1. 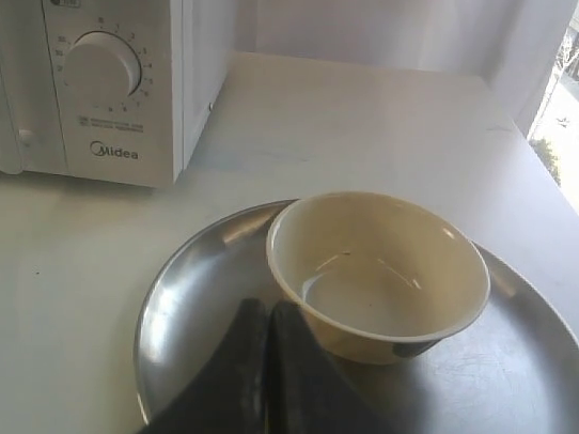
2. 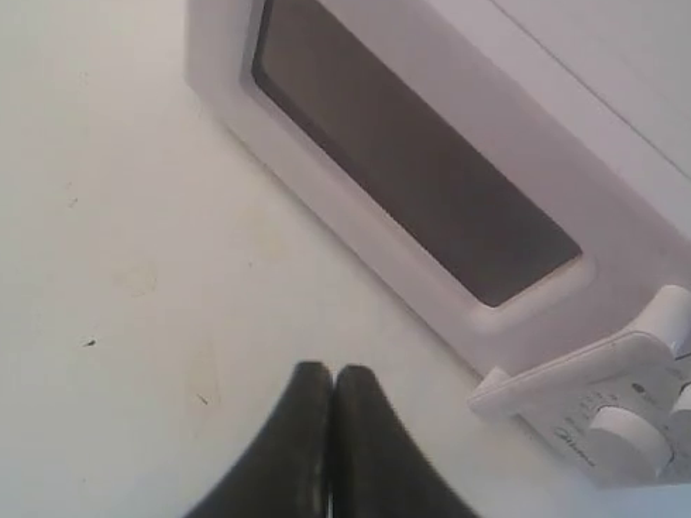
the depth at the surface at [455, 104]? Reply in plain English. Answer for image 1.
From where the picture was taken, the surface at [455, 104] is about 0.644 meters away.
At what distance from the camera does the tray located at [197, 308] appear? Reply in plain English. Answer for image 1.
Relative to the camera, the tray located at [197, 308] sits at a depth of 0.326 meters.
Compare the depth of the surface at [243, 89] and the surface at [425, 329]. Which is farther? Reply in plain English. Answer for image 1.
Looking at the surface at [243, 89] and the surface at [425, 329], the one further back is the surface at [243, 89].
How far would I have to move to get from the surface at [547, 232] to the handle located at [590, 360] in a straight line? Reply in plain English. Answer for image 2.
A straight line from the surface at [547, 232] to the handle located at [590, 360] would be 0.066 meters long.
